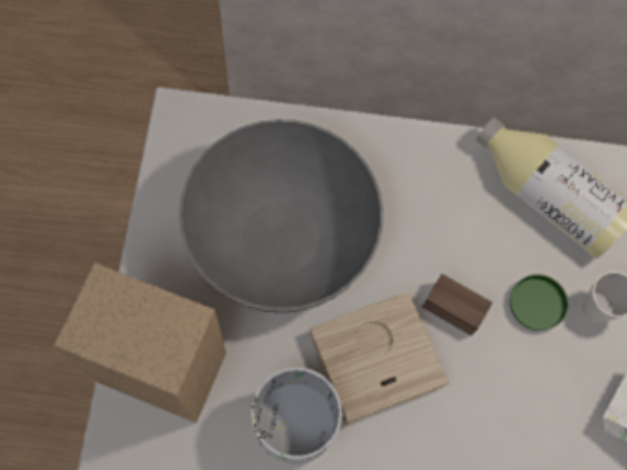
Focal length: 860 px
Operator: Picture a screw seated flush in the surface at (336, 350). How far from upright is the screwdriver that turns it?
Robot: 0 deg
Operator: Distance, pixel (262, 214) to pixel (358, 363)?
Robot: 18.7 centimeters
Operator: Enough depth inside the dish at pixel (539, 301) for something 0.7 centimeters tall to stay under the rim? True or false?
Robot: true
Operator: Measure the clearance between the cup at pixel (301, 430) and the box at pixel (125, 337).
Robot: 4.8 centimeters
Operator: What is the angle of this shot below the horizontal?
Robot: 70 deg
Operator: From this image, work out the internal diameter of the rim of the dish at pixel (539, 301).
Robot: 5.5 centimeters
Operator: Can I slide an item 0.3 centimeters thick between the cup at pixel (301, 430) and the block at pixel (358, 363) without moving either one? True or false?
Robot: true
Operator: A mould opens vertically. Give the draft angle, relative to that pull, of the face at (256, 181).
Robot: 49 deg
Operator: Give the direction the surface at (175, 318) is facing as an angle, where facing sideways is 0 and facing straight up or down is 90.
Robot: 90 deg
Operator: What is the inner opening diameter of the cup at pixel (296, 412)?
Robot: 7.6 centimeters
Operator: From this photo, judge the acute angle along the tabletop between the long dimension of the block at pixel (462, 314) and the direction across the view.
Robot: 31 deg
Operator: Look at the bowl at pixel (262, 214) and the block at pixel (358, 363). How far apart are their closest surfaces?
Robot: 2.3 centimeters
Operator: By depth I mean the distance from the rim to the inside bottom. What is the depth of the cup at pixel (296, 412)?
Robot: 7.1 centimeters
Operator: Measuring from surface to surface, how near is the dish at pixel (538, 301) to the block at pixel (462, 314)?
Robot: 2.3 centimeters
